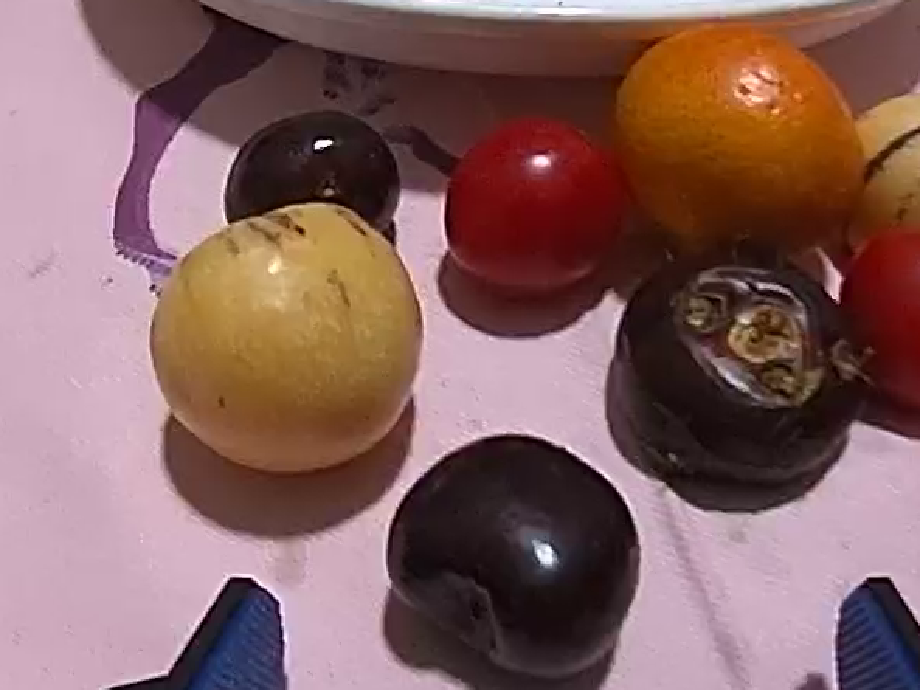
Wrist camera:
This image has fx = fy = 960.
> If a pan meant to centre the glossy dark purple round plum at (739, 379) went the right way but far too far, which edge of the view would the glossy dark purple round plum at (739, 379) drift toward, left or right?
left
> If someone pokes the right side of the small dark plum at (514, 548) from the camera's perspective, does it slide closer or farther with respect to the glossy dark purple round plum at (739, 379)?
farther
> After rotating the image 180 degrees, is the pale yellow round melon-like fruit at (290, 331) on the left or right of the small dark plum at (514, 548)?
right
